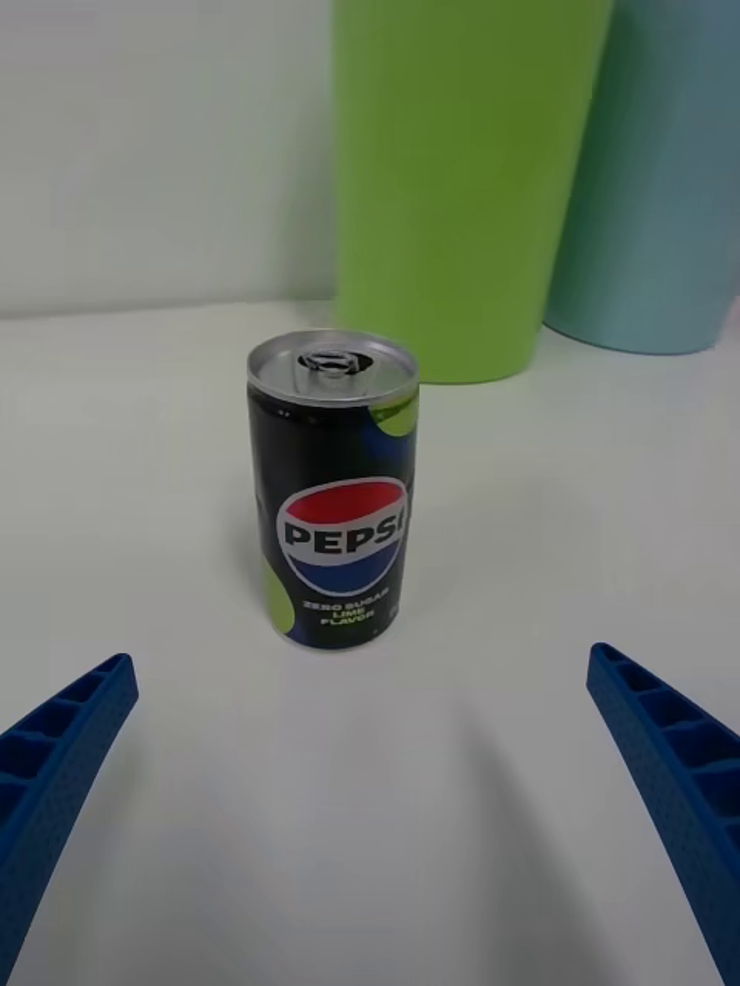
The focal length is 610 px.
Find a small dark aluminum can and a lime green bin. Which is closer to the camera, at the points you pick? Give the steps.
Small dark aluminum can: pixel (332, 489), depth: about 17.9 cm
Lime green bin: pixel (463, 168), depth: about 32.3 cm
Comparison: 17.9 < 32.3
Closer to the camera: small dark aluminum can
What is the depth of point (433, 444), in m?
0.34
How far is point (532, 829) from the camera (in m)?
0.17
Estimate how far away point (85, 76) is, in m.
0.41
